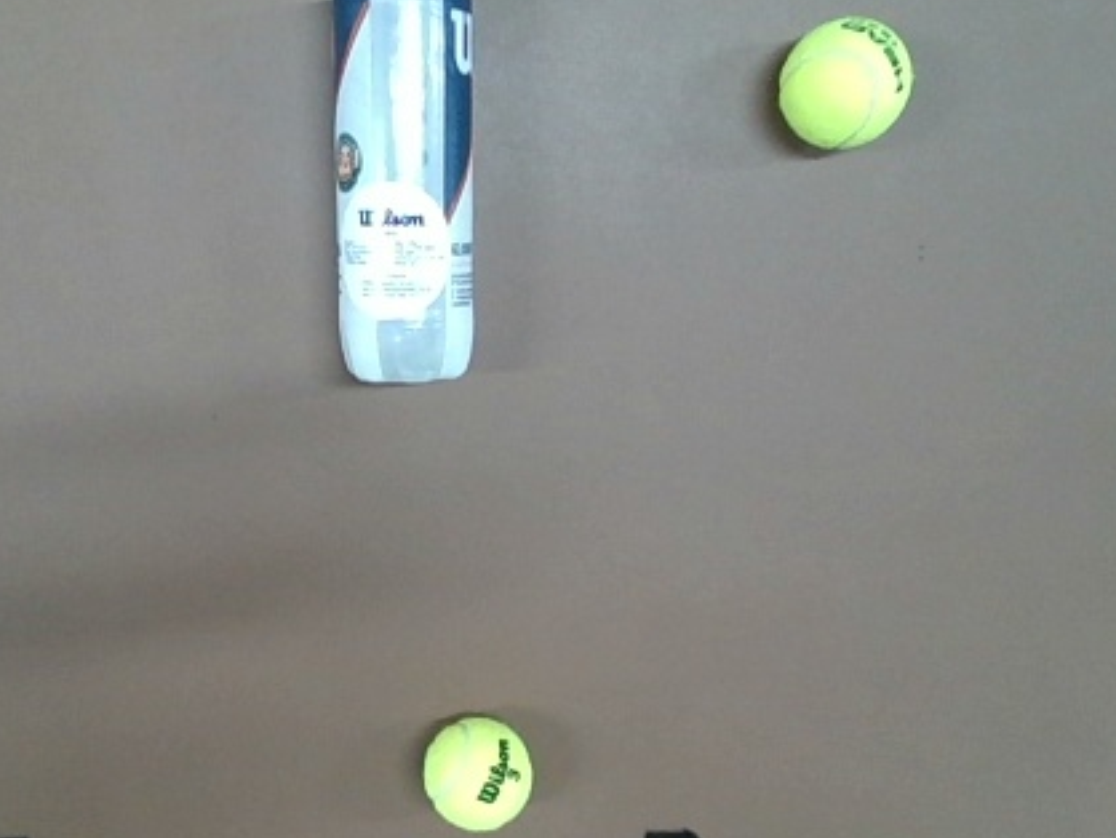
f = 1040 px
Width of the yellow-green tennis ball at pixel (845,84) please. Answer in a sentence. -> In reality, the yellow-green tennis ball at pixel (845,84) is 6.5 cm wide.
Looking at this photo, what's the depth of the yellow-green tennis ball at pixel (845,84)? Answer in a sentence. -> The yellow-green tennis ball at pixel (845,84) has a depth from the camera of 53.6 cm.
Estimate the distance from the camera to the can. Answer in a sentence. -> By my estimate, the can is 50.7 cm from the camera.
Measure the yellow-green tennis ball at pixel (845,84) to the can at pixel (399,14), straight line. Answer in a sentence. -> The segment joining the yellow-green tennis ball at pixel (845,84) and the can at pixel (399,14) has a length of 23.5 cm.
